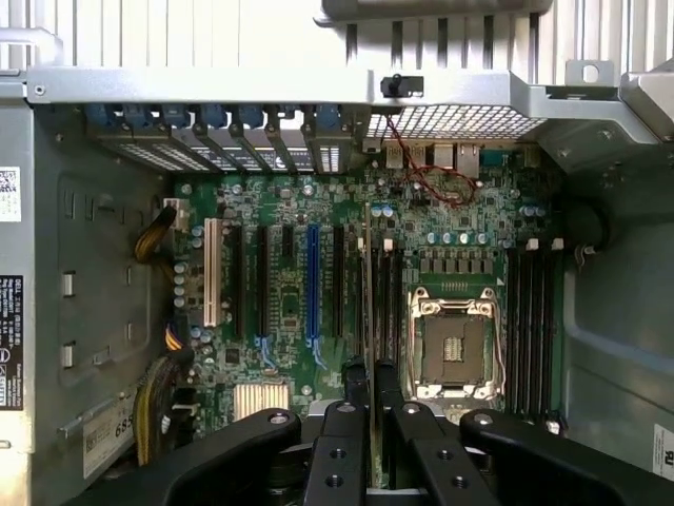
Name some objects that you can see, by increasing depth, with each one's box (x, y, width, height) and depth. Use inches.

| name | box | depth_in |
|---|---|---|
| metal computer case | [0, 61, 674, 443] | 9.3 |
| black yellow cable bundle | [134, 349, 60, 117] | 10.2 |
| black yellow cable bundle | [134, 206, 43, 73] | 10.7 |
| black yellow cable bundle | [164, 323, 19, 28] | 11.9 |
| red wire | [386, 116, 91, 92] | 13.2 |
| green motherboard | [174, 149, 387, 286] | 13.4 |

